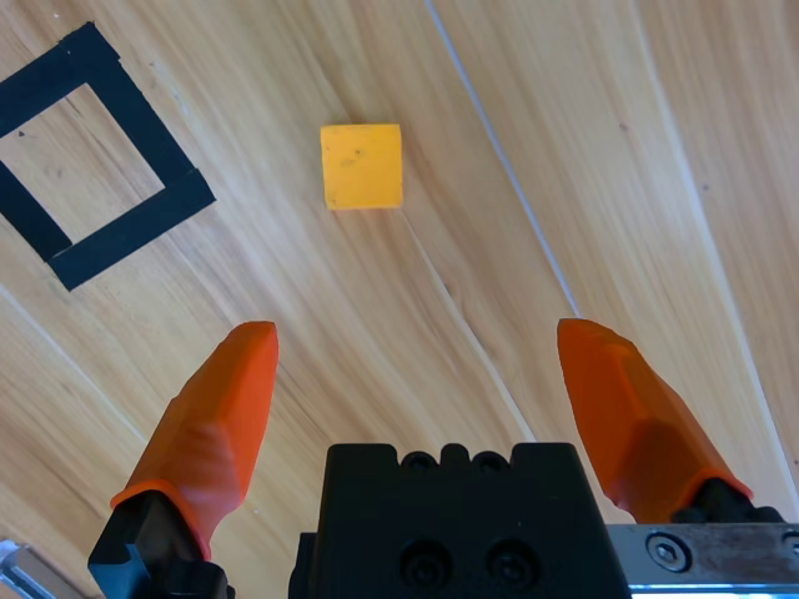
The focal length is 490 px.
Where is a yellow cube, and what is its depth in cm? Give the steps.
Position in the image: (362, 165)
Endpoints: (360, 123), (364, 207)
Apparent size = √((364 − 360)² + (207 − 123)²) = 84 px
Physical size ≈ 4.0 cm
Depth = focal length × physical size ÷ apparent size = 490 × 4.0 ÷ 84 = 23.3 cm
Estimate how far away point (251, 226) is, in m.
0.281
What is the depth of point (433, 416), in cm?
33.3
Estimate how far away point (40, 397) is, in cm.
29.6
